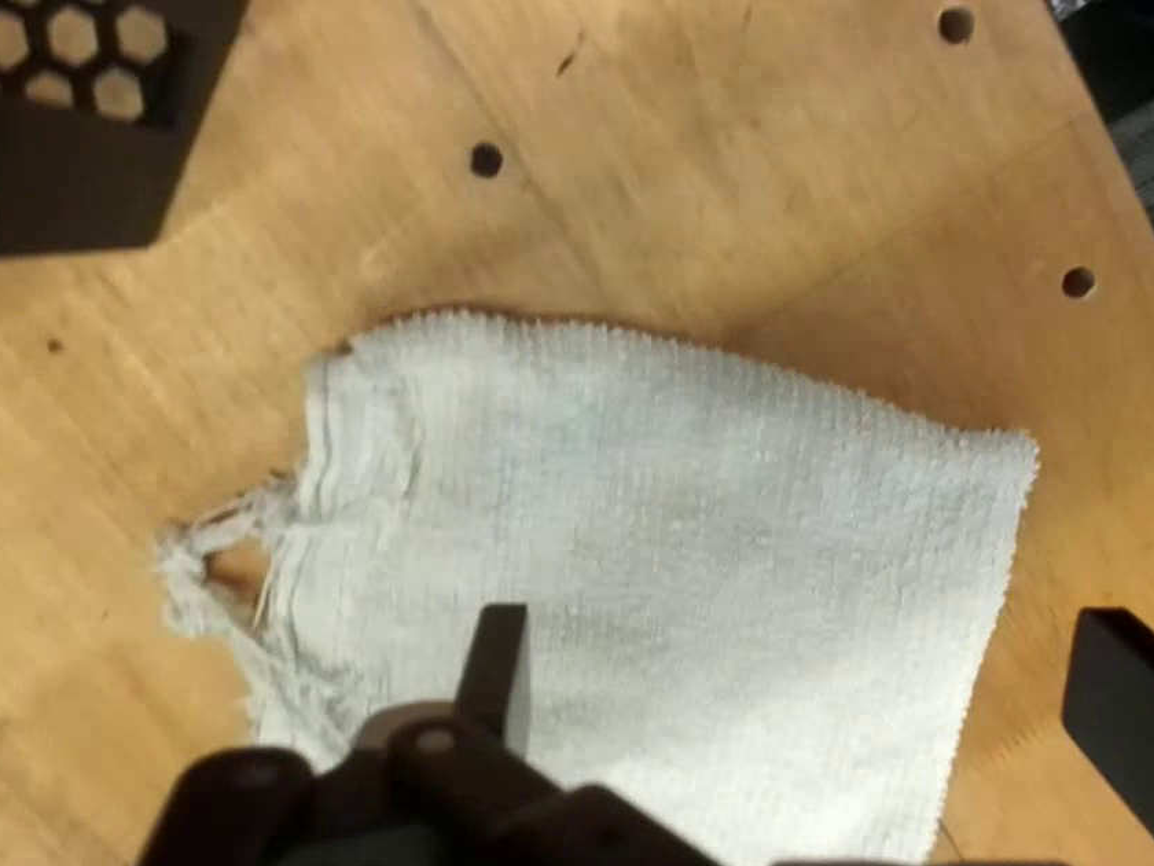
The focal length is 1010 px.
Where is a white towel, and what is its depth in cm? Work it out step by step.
Position in the image: (745, 531)
Opposite edges: (251, 493), (975, 673)
Size in pixels = √((975 - 251)² + (673 - 493)²) = 746 px
True size ≈ 22.8 cm
Distance = focal length × true size / size in pixels = 1010 × 22.8 / 746 = 30.9 cm
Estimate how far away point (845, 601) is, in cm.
30.8
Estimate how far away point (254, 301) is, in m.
0.288
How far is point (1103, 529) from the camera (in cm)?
31.6
